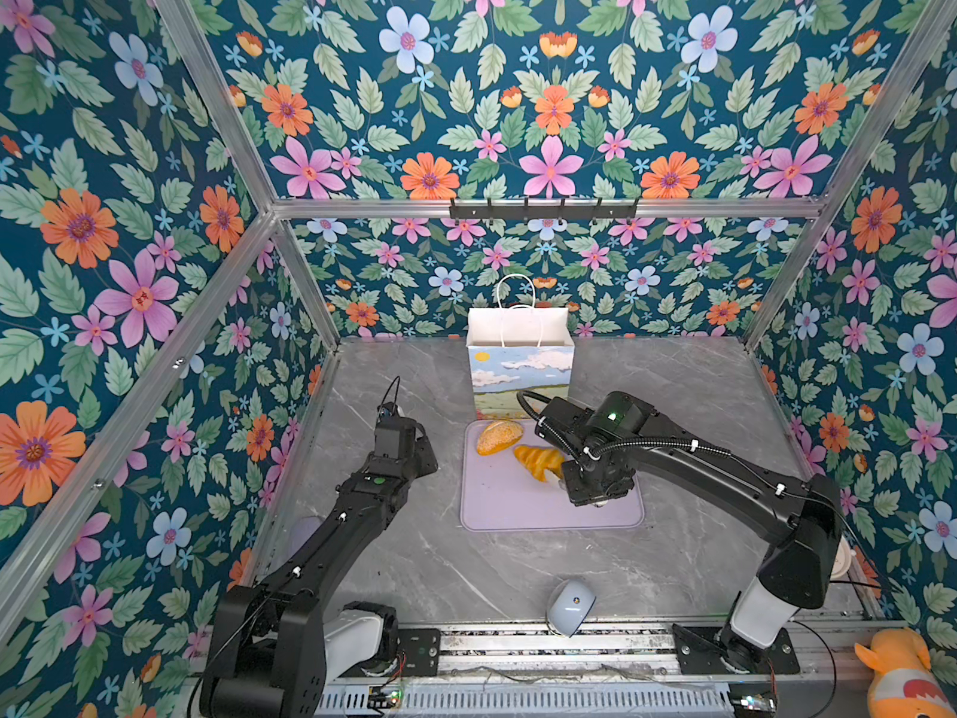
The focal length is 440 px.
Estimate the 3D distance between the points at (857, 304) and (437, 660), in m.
1.043
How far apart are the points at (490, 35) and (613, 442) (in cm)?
68.8
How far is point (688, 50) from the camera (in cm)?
73.2
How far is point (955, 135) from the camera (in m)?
0.688
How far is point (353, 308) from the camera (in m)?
1.196
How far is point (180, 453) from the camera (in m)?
0.742
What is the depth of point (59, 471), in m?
0.545
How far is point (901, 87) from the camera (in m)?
0.759
